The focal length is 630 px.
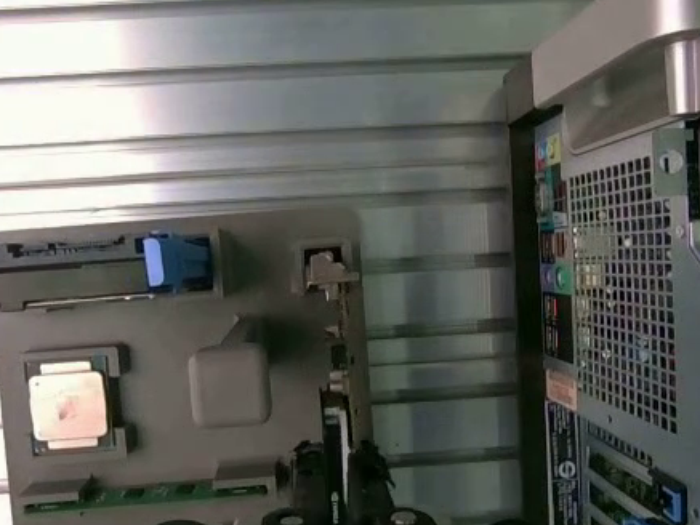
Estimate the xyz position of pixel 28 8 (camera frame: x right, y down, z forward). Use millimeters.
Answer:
(-192, -151, 365)

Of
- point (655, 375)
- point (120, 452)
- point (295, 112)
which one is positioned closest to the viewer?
point (655, 375)

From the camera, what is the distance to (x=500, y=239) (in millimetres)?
390

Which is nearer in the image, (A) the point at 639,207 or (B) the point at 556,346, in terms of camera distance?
(A) the point at 639,207

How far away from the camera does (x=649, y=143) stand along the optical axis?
0.262 m

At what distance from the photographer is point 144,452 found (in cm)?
36.4

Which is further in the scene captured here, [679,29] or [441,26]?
[441,26]

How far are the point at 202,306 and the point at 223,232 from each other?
0.164 feet

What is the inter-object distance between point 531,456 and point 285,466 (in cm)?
14.7

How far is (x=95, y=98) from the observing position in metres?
0.368

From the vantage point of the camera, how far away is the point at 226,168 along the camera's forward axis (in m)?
0.375

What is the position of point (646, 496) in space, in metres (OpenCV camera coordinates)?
(0.131, 0.104, 0.283)

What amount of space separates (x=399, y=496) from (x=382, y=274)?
0.445 feet

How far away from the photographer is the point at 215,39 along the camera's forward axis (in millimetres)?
374

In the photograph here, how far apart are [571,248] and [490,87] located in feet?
0.378

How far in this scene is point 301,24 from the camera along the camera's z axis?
0.378 metres

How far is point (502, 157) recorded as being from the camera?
1.279 ft

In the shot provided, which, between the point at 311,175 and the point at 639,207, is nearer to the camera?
the point at 639,207

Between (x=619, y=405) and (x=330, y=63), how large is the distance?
245 mm

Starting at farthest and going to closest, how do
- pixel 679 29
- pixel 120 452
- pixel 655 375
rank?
pixel 120 452 → pixel 655 375 → pixel 679 29

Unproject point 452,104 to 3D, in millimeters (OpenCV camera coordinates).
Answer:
(61, -95, 386)

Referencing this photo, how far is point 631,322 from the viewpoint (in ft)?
0.939

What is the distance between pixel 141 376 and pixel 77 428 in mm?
45
